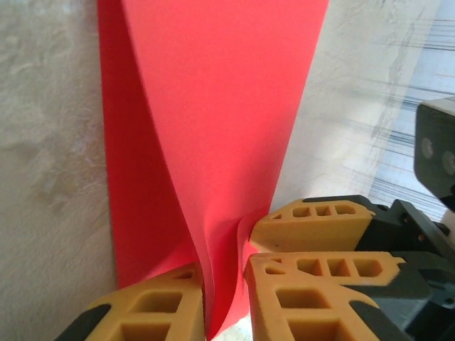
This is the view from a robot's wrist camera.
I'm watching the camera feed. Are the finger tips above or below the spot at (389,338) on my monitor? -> Above.
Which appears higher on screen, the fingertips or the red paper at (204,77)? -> The red paper at (204,77).
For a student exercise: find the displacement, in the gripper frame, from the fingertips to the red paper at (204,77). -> Left by 0.7 cm, then up by 6.0 cm, then forward by 1.9 cm.
